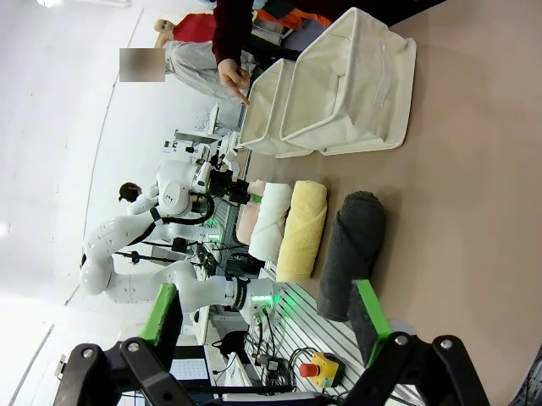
> I want the one farther from the camera, the spot at pixel <327, 298> or the spot at pixel <476, 189>.
1: the spot at pixel <327, 298>
2: the spot at pixel <476, 189>
1
> I want the one farther from the camera, the spot at pixel <477, 78> or the spot at pixel <76, 57>.
1: the spot at pixel <477, 78>
2: the spot at pixel <76, 57>
2
> I want the one farther from the camera, the spot at pixel <196, 322> or the spot at pixel <58, 188>.
1: the spot at pixel <196, 322>
2: the spot at pixel <58, 188>
2
> What distance separates the spot at pixel <202, 119> from the camera?
1: 1.69 m
2: 1.02 m
3: 2.79 m
4: 4.59 m
4
> How far are the spot at pixel <476, 189> and the spot at pixel <76, 57> from each other?
1: 3.31 m
2: 5.35 m
2
